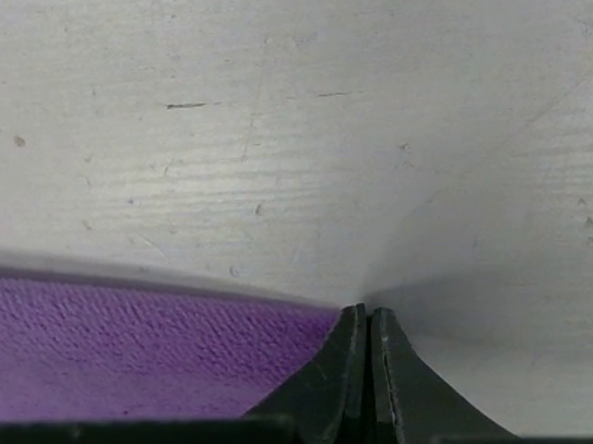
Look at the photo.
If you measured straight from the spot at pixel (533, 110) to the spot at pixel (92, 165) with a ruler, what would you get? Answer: 11 centimeters
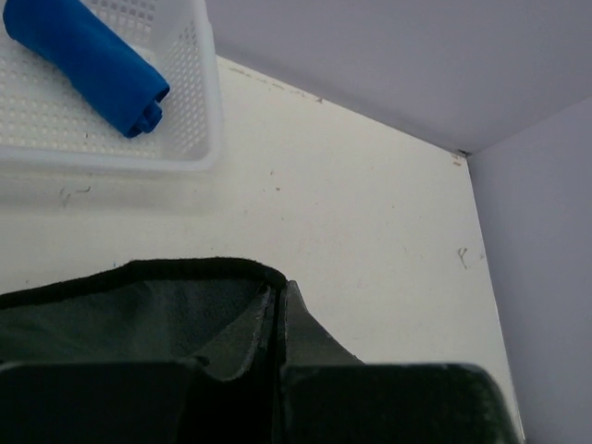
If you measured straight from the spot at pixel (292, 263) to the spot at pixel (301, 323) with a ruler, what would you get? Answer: 43 centimeters
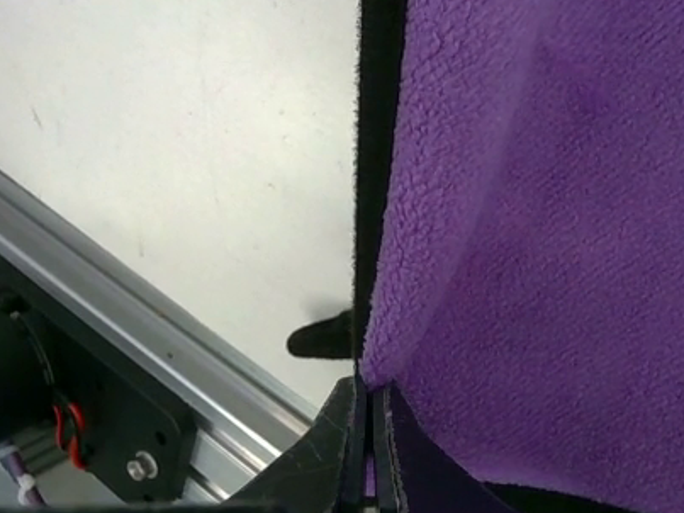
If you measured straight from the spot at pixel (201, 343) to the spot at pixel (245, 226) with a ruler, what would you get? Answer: 6 centimeters
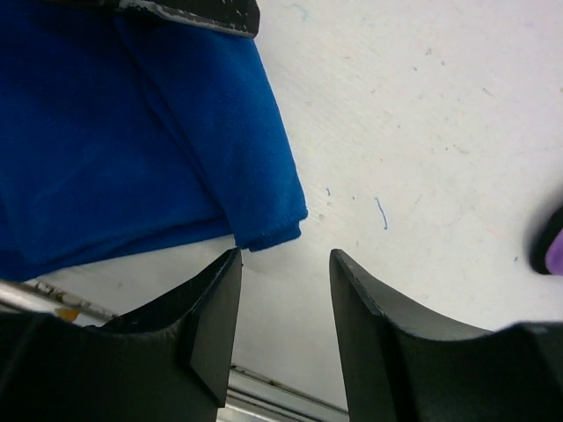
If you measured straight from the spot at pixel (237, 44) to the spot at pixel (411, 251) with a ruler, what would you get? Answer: 18 centimeters
